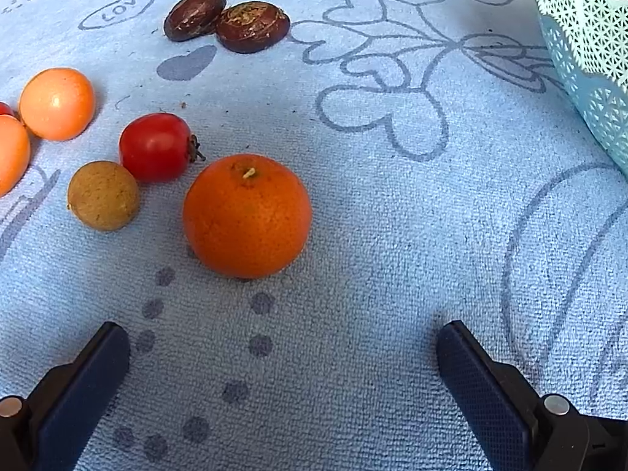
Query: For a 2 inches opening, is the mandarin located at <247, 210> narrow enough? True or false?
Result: True
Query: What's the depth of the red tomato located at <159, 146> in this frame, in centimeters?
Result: About 13.1 centimeters
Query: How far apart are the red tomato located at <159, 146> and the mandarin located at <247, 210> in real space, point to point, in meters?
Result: About 0.051 meters
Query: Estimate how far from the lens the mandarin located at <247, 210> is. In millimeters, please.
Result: About 102 millimeters
